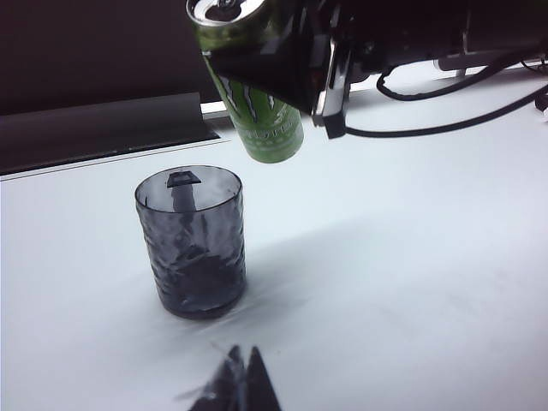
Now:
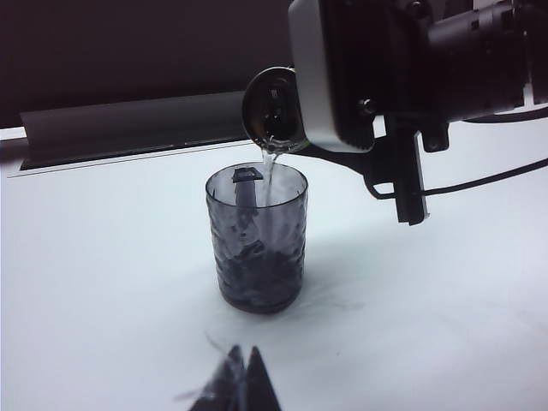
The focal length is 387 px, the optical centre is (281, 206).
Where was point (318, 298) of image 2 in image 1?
[260, 299]
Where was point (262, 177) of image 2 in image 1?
[199, 181]
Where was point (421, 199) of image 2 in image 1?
moved
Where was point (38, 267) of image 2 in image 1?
out of view
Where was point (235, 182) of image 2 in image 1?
[170, 187]
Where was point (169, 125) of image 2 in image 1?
[104, 131]
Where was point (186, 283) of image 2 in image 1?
[123, 295]
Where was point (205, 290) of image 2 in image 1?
[143, 300]
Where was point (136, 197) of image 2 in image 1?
[69, 208]
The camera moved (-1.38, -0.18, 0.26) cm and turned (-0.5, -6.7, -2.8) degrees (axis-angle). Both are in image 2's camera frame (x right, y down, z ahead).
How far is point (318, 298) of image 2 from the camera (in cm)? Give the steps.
In image 1: (260, 299)
Lens distortion: small
With the camera's turn undone = (260, 299) rotated by (0.5, 6.7, 2.8) degrees = (301, 295)
Disparity in x = 301 - 318 = -17 px
Pixels from centre = 301 - 281 = 20 px
Depth = (focal length * move right - pixels from centre * move ahead) / disparity = (387 * (-1.38) - 20 * 0.26) / (-17) = (-534.06 - 5.2) / (-17) = -539.26 / (-17) = 31.7 cm
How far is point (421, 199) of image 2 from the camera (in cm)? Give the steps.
In image 1: it moved, so can't triangulate
Depth ~ 23.6 cm
